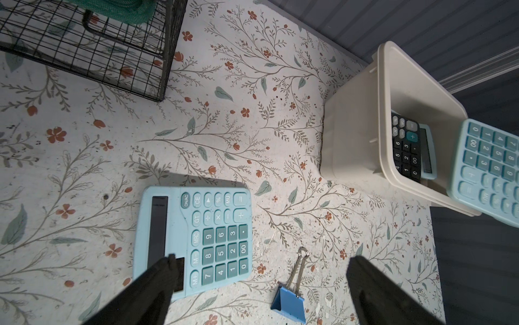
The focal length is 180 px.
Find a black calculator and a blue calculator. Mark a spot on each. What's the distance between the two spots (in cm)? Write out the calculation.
Black calculator: at (406, 147), depth ~ 32.2 cm
Blue calculator: at (193, 222), depth ~ 22.6 cm
Difference in the image plane ~ 35.5 cm
Depth difference = 32.2 - 22.6 = 9.6 cm
Total distance = sqrt(difference in the image plane**2 + depth difference**2) = sqrt(35.5**2 + 9.6**2) = 36.8 cm
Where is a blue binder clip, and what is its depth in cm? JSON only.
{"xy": [287, 304], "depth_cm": 26.8}
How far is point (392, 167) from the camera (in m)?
0.222
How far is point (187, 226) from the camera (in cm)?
22.2
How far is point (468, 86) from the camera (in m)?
0.555
